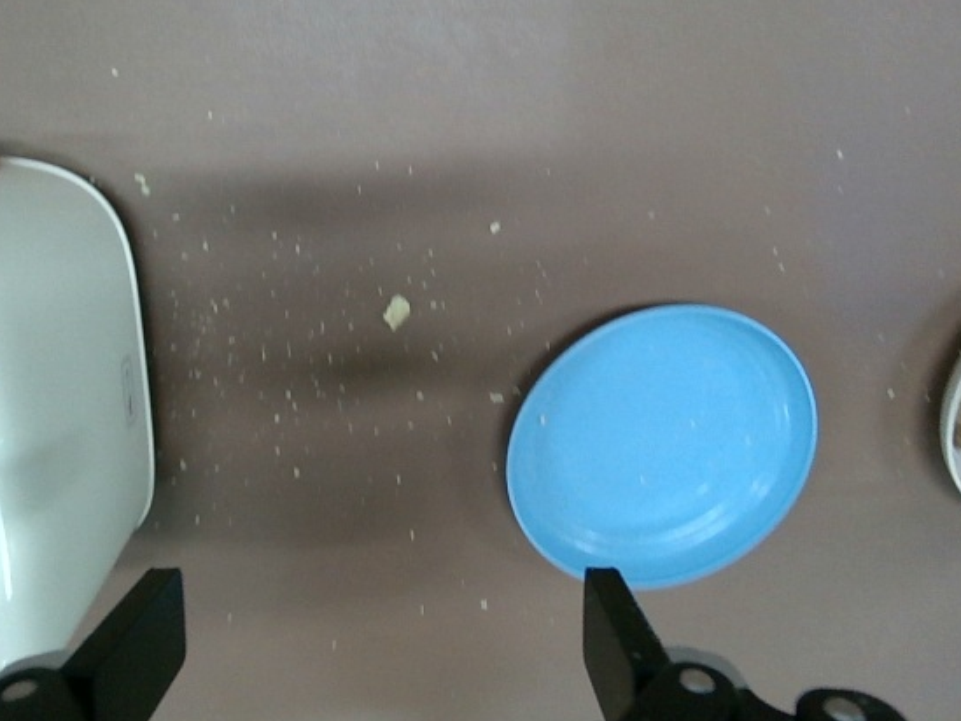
1. The toaster at (9, 454): how far in front of the fingers, along the direction the hand points in cm? No need to be exact.
9 cm
2. side-to-side offset of the blue plate at (662, 445) from fingertips
Report lengths in cm. No need to be exact.
Right 16 cm
3. teleop check: sideways distance from claw to the toaster at (9, 454) in cm? No need to be exact.
Left 15 cm
4. How much further along its pointing direction must the tool tip go to reach the level of the blue plate at (662, 445) in cm? No need to be exact.
27 cm
